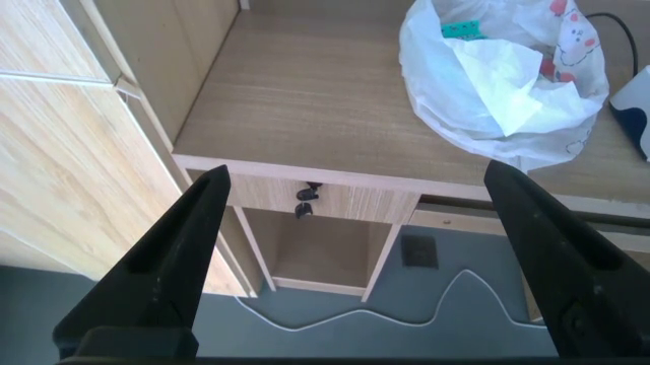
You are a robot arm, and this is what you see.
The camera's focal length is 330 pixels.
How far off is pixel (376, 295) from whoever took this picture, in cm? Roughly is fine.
102 cm
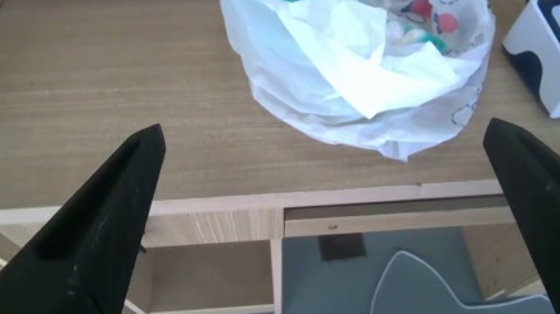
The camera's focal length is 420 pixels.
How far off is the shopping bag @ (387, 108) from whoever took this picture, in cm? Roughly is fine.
35 cm
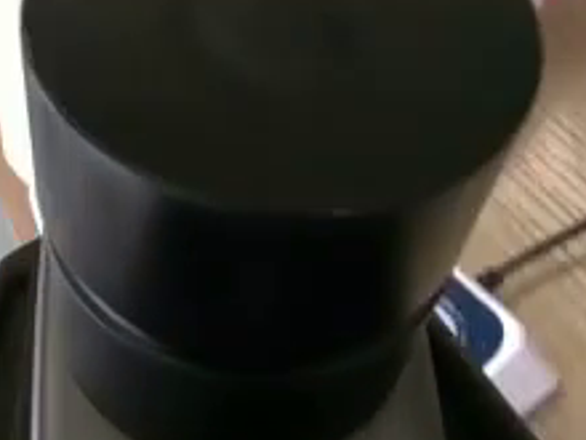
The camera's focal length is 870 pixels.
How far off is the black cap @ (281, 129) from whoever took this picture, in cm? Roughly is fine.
5 cm
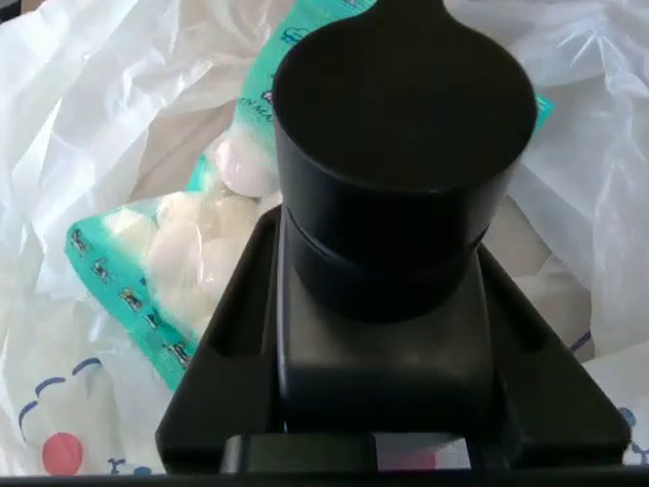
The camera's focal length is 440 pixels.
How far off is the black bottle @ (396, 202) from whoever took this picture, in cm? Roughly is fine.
5 cm
